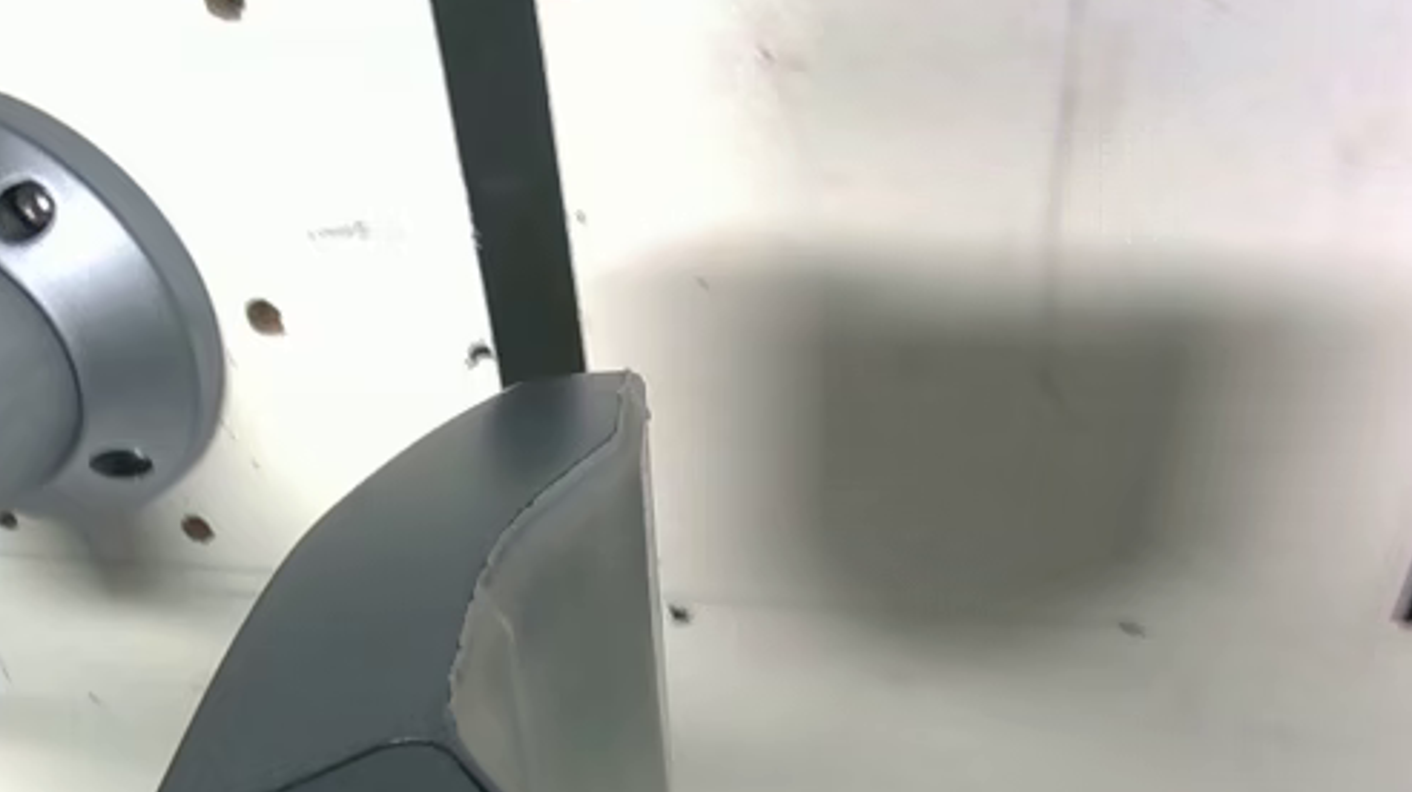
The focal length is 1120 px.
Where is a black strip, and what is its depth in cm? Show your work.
Location: (506, 144)
Endpoints: (457, 151), (553, 137)
Span in the image = √((553 - 457)² + (151 - 137)²) = 97 px
Physical span ≈ 1.9 cm
Distance = focal length × physical span / span in the image = 1120 × 1.9 / 97 = 21.9 cm
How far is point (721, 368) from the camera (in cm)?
23.3
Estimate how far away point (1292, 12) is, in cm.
17.7
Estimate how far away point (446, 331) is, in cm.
24.0
